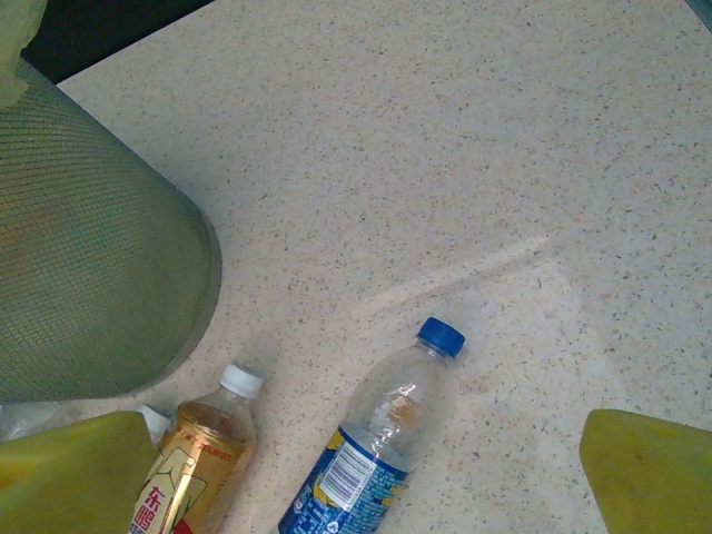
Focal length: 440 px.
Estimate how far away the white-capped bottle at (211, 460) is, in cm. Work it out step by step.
Actual size ≈ 6.4 cm
Edges: (161, 440), (245, 473)
Apparent size = √((245 − 161)² + (473 − 440)²) = 90 px
Distance = focal length × actual size ÷ apparent size = 440 × 6.4 ÷ 90 = 31.3 cm
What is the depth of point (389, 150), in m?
0.39
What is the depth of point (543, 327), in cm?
31.5
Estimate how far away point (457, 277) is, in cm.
34.2
